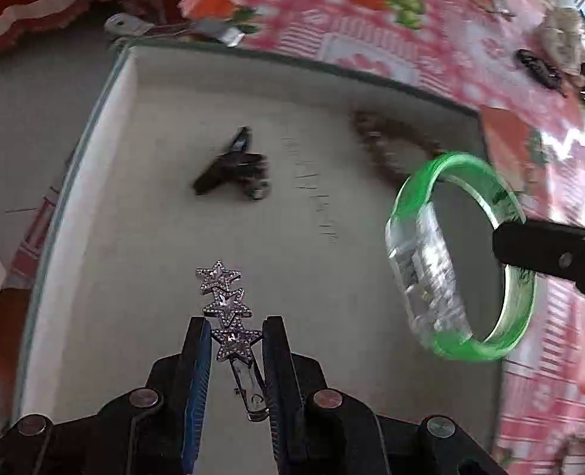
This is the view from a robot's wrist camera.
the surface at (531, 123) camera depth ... 26.3 centimetres
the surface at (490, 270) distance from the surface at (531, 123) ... 18.1 centimetres
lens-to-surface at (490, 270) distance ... 17.4 centimetres
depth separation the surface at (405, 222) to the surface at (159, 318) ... 4.3 centimetres
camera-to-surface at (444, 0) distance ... 30.0 centimetres
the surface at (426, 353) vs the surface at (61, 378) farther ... the surface at (426, 353)
